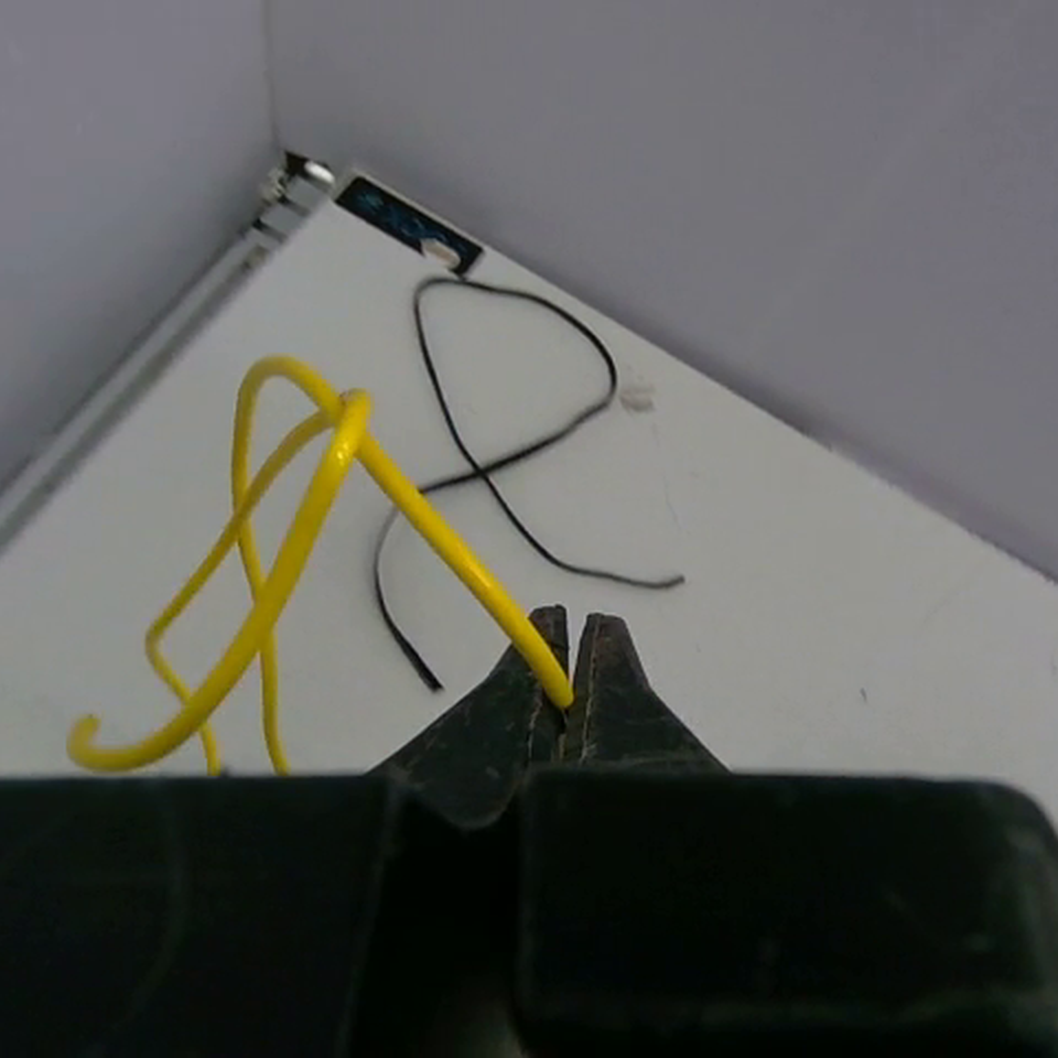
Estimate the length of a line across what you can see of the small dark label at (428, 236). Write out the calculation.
Real size ≈ 10.9 cm
Opposite edges: (346, 188), (473, 263)
Apparent size = √((473 − 346)² + (263 − 188)²) = 147 px
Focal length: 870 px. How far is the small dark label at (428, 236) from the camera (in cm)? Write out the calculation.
Distance from the camera = focal length × real size ÷ apparent size = 870 × 10.9 ÷ 147 = 64.5 cm
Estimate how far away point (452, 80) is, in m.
0.546
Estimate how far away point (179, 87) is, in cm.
50.2
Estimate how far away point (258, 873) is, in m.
0.032
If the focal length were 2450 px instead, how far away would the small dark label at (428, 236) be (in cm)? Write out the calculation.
Distance from the camera = focal length × real size ÷ apparent size = 2450 × 10.9 ÷ 147 = 181.7 cm
